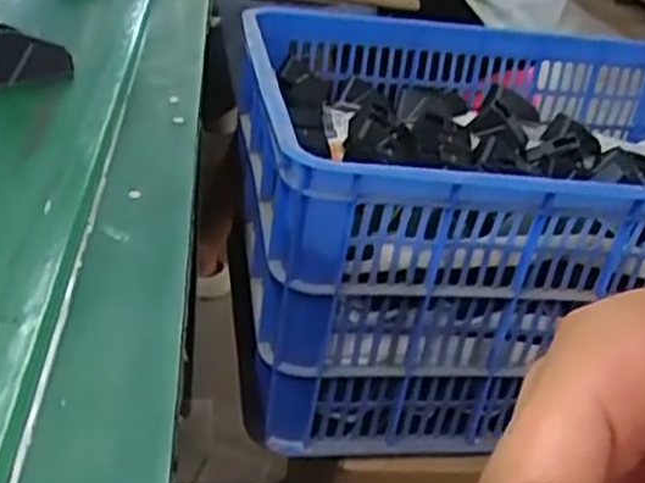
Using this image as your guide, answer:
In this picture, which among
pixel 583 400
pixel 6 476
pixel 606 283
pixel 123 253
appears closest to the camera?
pixel 583 400

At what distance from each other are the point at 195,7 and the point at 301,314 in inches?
13.11

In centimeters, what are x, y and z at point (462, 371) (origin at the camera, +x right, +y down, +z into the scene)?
(12.7, 11.7, 73.2)

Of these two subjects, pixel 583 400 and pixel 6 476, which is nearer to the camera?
pixel 583 400

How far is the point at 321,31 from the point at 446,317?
393mm

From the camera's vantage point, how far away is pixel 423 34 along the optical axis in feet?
3.098

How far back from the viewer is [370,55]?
0.930 meters

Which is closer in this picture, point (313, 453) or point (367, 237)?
point (367, 237)

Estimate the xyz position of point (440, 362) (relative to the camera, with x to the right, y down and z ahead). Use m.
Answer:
(0.106, 0.108, 0.729)

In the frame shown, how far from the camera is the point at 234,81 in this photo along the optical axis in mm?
975

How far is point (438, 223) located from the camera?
2.103 feet

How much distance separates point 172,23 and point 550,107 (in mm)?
482

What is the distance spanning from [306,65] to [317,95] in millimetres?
43

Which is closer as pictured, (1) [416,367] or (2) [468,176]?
(2) [468,176]

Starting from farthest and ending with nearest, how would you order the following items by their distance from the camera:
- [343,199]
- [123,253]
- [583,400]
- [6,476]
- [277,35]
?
[277,35] > [343,199] > [123,253] > [6,476] > [583,400]

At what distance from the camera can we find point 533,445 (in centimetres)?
16.4

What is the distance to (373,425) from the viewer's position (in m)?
0.754

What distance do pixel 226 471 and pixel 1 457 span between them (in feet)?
3.134

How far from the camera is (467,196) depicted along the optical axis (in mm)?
625

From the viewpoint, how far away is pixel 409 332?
2.318 feet

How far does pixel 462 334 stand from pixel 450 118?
289 millimetres

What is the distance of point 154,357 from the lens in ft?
1.112

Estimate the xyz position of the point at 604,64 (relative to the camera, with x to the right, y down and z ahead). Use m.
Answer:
(0.349, -0.220, 0.981)
